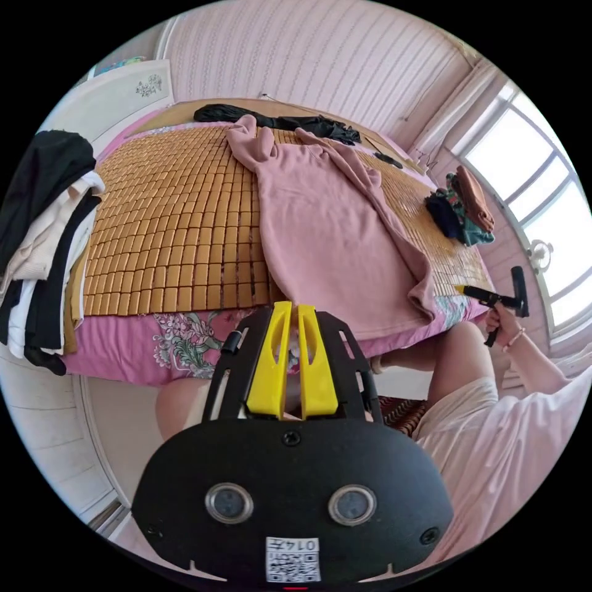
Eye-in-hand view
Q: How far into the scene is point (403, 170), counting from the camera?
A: 88.3cm
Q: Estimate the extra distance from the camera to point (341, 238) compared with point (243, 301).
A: 10.7cm
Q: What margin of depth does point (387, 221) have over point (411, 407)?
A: 10.2cm
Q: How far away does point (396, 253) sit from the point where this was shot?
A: 43.7cm
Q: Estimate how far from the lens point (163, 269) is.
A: 25.8cm
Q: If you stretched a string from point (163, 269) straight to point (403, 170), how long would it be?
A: 145.4cm
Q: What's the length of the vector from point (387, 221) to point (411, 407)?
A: 54.1cm
